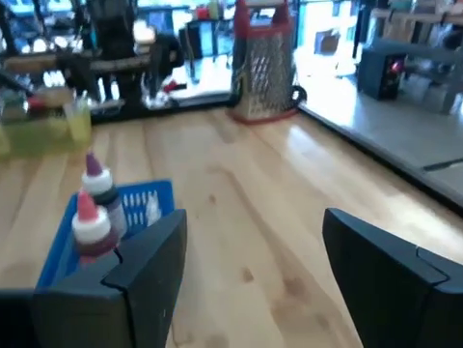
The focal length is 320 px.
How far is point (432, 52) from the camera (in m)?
2.927
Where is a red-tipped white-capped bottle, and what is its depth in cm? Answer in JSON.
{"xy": [95, 237], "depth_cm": 24.8}
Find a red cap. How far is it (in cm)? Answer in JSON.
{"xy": [87, 208], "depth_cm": 24.7}
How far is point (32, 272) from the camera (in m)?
0.333
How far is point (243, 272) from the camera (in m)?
0.326
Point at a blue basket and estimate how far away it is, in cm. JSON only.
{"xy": [62, 260], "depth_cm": 28.5}
